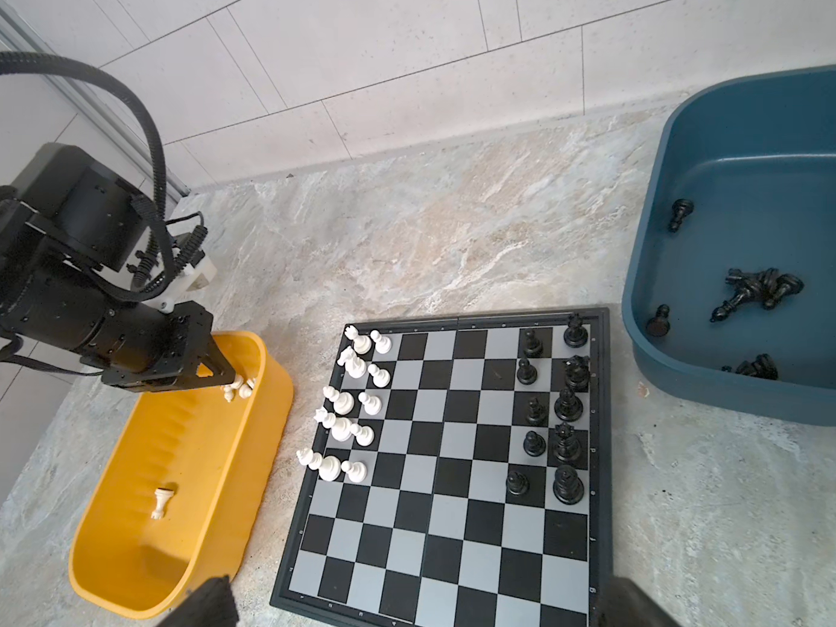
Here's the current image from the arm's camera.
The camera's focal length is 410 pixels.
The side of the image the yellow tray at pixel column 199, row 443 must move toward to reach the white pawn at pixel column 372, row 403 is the right.
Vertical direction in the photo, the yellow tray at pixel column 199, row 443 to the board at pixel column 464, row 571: down.
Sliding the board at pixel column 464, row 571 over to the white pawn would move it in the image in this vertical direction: up.
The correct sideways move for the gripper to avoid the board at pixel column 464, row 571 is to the left.
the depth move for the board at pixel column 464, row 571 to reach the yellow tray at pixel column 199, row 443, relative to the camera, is farther
